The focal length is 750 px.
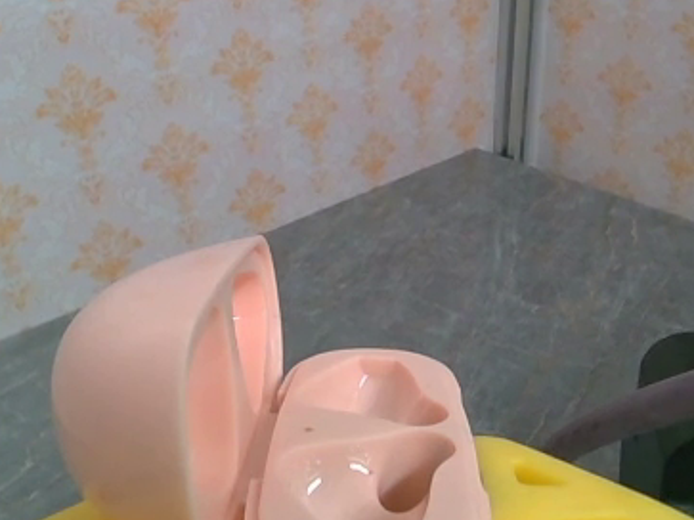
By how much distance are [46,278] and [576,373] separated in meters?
0.390

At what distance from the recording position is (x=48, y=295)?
1.899 ft

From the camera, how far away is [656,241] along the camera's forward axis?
2.147ft

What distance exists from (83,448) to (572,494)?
0.148 feet

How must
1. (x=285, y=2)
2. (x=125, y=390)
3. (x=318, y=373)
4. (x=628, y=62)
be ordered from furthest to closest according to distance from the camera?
(x=628, y=62)
(x=285, y=2)
(x=318, y=373)
(x=125, y=390)

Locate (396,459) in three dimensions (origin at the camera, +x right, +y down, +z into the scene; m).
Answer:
(0.005, 0.019, 0.073)

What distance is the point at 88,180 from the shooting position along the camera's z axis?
56.6cm

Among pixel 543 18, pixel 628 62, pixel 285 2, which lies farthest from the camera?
pixel 543 18

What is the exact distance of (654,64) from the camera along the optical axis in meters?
0.721

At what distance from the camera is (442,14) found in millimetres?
750

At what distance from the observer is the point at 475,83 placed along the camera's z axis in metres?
0.821

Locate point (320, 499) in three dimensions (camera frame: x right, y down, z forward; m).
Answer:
(-0.002, 0.021, 0.068)

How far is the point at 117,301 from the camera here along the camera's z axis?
0.068m

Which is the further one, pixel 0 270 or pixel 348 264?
pixel 348 264

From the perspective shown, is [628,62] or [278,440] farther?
[628,62]

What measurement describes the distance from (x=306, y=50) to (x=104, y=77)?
0.188 metres

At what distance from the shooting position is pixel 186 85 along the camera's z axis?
590mm

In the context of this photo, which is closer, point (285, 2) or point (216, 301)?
point (216, 301)

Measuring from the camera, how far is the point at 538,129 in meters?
0.858

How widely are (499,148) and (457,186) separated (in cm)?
13.7

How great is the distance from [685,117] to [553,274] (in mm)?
245

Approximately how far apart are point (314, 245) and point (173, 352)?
23.92 inches

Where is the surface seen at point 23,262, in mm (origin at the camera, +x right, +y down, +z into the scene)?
(-237, 1, 557)
